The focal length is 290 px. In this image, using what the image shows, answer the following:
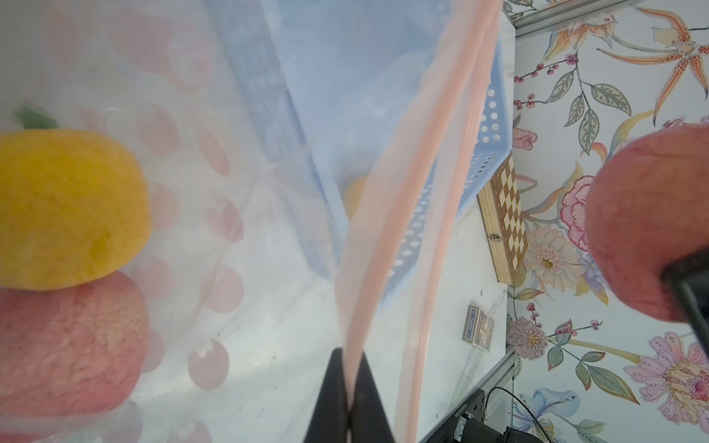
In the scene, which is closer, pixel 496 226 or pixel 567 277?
pixel 496 226

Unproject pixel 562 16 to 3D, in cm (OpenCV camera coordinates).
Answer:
(46.6, -43.3, 63.9)

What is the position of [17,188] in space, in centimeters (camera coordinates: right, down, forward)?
(-13.0, -1.2, 10.8)

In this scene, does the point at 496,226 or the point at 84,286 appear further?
the point at 496,226

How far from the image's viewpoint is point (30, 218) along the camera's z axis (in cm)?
11.2

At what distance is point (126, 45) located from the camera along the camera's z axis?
0.163m

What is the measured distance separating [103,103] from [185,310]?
5.05 inches

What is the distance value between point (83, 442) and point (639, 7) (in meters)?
0.965

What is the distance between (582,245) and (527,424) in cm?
42.2

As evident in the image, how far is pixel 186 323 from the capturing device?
7.86 inches

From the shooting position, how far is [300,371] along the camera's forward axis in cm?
27.3

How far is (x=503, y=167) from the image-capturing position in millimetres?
549

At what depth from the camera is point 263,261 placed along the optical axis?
236 mm

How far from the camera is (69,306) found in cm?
13.1

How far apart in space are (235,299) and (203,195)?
0.252ft

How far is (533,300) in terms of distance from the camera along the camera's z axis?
717 mm

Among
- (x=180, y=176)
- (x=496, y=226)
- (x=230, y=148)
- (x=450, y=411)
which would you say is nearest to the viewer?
(x=180, y=176)

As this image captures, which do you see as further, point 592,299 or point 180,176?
point 592,299

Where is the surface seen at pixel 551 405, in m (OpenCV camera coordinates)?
(0.447, 0.389, 0.703)

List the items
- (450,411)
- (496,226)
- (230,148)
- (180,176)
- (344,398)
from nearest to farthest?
(344,398)
(180,176)
(230,148)
(450,411)
(496,226)

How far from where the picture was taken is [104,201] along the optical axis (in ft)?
0.414

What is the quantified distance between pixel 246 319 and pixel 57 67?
184 millimetres

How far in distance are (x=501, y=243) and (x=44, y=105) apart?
0.628m
